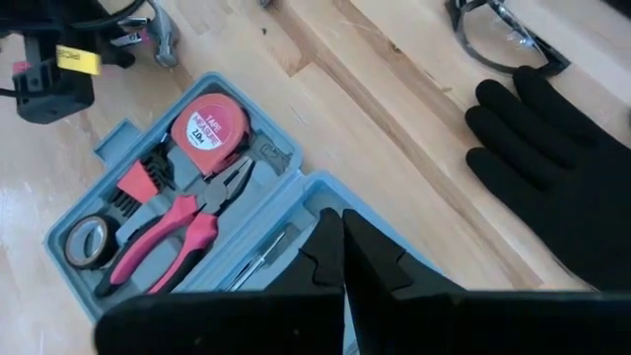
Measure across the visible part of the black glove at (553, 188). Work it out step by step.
Physical span: about 8.1 cm
Edge pixels: (523, 219), (608, 134)
Span in pixels = sqrt((608 - 523)^2 + (219 - 134)^2) = 120 px
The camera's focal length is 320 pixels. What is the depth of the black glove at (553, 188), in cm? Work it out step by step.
Depth = focal length * physical span / span in pixels = 320 * 8.1 / 120 = 21.6 cm
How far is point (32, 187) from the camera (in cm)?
30.8
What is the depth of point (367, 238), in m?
0.08
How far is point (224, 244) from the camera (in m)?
0.24
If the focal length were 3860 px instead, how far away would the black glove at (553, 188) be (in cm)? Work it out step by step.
Depth = focal length * physical span / span in pixels = 3860 * 8.1 / 120 = 260.6 cm
